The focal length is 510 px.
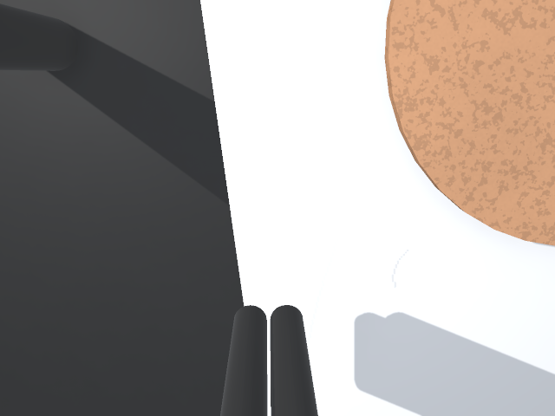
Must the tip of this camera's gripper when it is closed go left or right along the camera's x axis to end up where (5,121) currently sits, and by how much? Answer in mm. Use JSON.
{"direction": "left", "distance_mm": 495}

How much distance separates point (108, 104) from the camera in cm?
92.9

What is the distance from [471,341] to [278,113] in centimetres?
8.2

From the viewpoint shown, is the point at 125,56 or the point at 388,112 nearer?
the point at 388,112

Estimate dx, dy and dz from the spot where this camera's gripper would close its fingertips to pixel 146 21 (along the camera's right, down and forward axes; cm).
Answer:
(-22.7, -35.9, 78.2)

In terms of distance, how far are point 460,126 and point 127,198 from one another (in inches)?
36.00

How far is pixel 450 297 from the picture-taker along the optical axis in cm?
13.7

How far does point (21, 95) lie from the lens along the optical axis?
3.027 ft

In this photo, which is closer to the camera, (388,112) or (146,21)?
(388,112)

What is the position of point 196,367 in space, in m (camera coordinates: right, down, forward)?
(-0.170, 0.333, 1.069)

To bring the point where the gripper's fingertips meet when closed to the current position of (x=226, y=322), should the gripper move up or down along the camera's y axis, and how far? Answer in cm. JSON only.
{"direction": "down", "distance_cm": 20.3}

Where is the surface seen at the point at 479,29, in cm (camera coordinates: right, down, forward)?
(4.6, -4.1, 11.6)

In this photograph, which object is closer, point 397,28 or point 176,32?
point 397,28

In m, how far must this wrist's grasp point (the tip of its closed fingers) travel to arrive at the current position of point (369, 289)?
0.037

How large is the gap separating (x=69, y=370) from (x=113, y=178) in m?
0.425

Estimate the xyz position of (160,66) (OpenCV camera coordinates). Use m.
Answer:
(-0.209, -0.254, 0.914)

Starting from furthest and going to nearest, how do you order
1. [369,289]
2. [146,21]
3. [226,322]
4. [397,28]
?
[226,322] > [146,21] > [369,289] > [397,28]

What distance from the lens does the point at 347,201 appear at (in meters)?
0.129

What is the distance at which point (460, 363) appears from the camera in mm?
142

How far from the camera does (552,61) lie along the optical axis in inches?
4.64

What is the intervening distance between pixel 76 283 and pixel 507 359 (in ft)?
3.267

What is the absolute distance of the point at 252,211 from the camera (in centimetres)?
13.0

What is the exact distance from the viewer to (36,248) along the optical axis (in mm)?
996

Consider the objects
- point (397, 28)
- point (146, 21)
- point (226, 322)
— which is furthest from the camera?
point (226, 322)

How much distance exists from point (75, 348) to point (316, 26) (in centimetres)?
107.9

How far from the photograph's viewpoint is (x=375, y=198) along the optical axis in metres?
0.129
